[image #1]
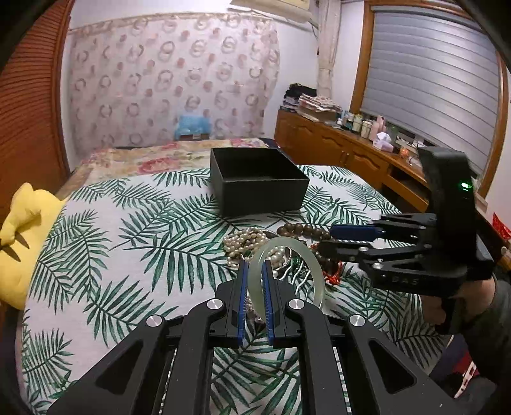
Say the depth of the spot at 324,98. 1.674 m
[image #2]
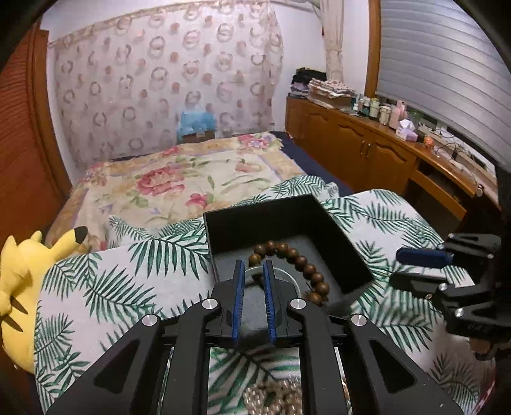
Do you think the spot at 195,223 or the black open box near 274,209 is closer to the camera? the black open box near 274,209
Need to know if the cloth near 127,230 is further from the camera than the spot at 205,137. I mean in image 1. no
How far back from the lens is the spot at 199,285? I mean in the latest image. 0.198 m
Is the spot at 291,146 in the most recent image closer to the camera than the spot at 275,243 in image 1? no
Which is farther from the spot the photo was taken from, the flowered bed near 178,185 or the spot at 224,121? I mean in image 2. the spot at 224,121
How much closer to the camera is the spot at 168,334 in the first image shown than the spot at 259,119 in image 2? 1.834 m
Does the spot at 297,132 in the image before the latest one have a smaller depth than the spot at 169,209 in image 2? no
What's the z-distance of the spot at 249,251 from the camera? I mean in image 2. 0.234 m
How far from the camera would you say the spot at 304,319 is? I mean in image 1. 0.070 m
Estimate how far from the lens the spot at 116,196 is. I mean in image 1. 0.277 m
